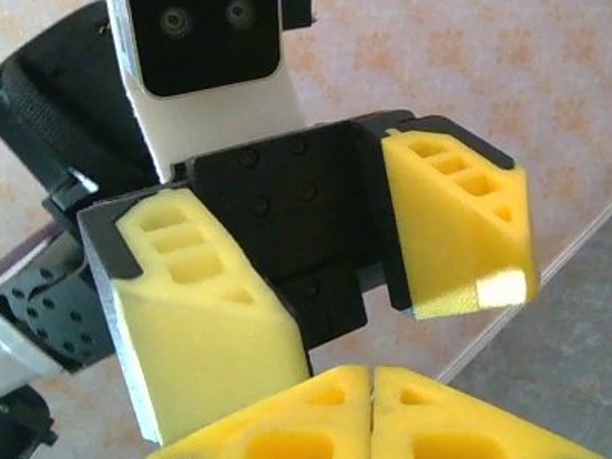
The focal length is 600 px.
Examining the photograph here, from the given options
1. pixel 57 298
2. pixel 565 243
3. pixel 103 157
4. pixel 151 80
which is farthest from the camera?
pixel 565 243

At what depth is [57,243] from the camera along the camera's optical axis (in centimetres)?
30.4

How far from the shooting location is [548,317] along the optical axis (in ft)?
2.227

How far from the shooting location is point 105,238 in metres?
0.140

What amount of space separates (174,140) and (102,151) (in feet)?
0.231

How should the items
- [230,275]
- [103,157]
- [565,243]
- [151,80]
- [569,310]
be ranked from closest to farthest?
[230,275] < [151,80] < [103,157] < [569,310] < [565,243]

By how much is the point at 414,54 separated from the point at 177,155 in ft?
2.009

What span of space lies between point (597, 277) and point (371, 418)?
2.190 feet

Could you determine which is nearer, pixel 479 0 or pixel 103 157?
pixel 103 157

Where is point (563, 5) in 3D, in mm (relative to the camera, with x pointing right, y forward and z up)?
(337, 730, 293)

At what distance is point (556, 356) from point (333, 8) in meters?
0.477

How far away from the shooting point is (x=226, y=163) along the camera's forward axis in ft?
0.586

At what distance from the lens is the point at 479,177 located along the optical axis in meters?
0.157

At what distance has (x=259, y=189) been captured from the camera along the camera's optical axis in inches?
7.27

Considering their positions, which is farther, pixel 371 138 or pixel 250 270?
pixel 371 138

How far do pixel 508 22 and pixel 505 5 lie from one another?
0.022m

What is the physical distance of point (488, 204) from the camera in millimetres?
144

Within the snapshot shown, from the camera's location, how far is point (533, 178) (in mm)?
789

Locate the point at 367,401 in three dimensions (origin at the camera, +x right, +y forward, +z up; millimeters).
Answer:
(8, 80, -22)

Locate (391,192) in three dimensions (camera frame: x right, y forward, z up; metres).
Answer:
(0.026, 0.178, 0.011)

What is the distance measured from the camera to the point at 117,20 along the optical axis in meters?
0.167

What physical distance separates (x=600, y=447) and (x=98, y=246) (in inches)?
20.07

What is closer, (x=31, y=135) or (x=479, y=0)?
(x=31, y=135)
